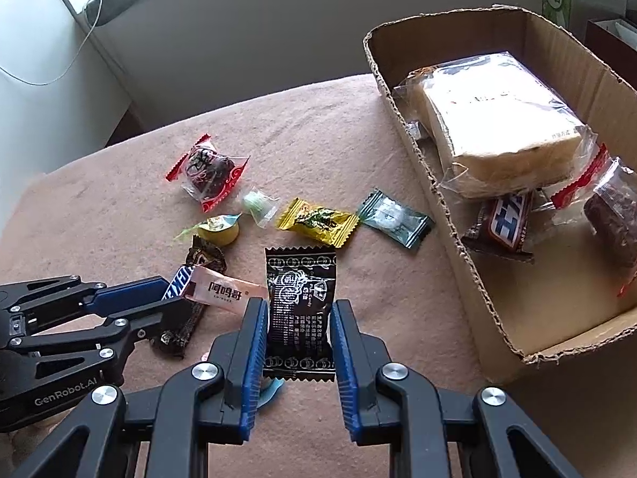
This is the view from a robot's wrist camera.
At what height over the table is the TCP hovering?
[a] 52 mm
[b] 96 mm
a
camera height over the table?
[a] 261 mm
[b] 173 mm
b
